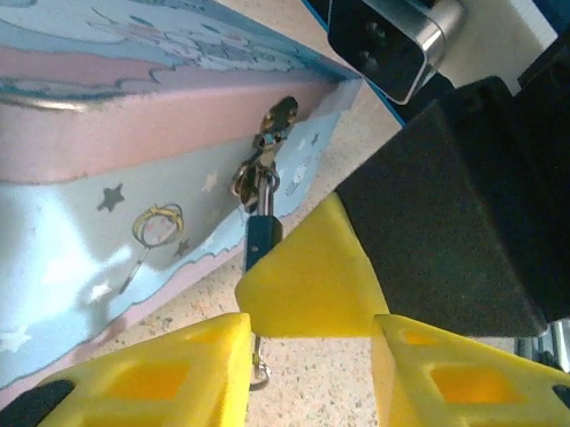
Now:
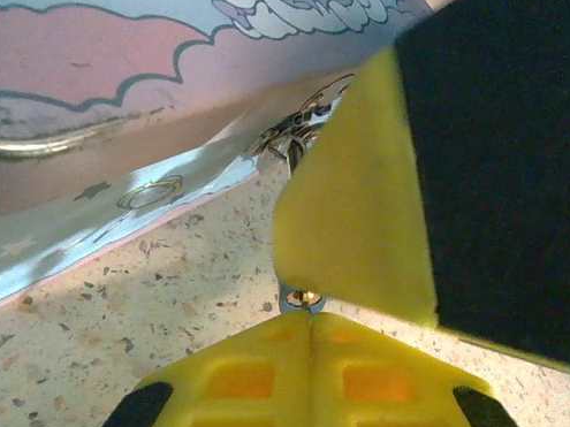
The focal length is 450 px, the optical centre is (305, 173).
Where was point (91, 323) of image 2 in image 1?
hidden
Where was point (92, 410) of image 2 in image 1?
out of view
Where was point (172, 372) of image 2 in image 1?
on the gripper
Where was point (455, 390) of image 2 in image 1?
on the gripper
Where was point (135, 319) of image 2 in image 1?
hidden
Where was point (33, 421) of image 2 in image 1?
out of view
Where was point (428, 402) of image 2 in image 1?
on the gripper
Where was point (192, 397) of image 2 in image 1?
on the gripper
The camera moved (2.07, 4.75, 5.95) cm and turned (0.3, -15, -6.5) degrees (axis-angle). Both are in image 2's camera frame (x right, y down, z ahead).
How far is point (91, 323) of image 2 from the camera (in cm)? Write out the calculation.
Same point in image 1: hidden, so can't triangulate
Depth ≈ 11.0 cm
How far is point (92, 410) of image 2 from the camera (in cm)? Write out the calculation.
Same point in image 1: out of view, so can't triangulate
Depth ≈ 10.1 cm
